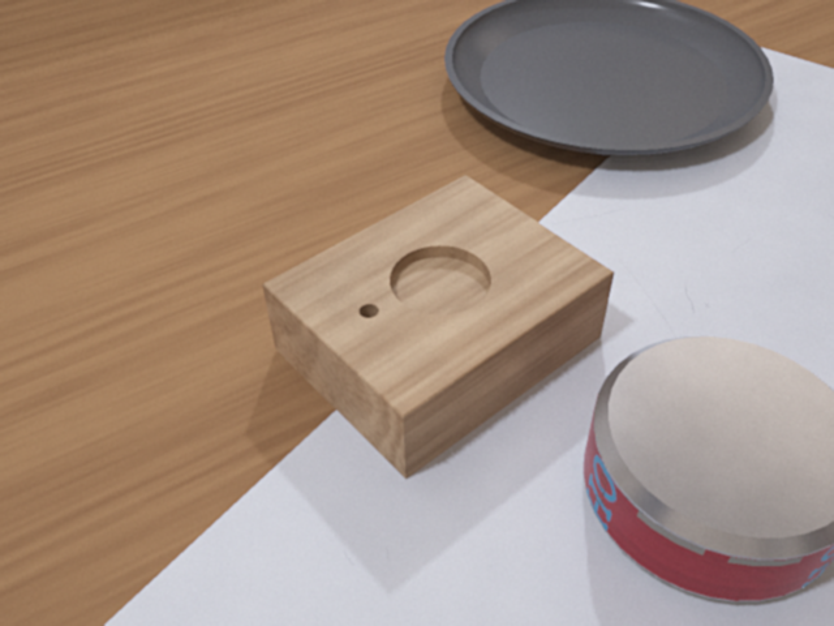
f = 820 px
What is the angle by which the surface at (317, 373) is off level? 90 deg
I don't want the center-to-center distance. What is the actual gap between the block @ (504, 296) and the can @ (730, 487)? 0.028 meters
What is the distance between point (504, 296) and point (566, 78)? 0.218 meters
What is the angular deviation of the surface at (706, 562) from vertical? 0 deg
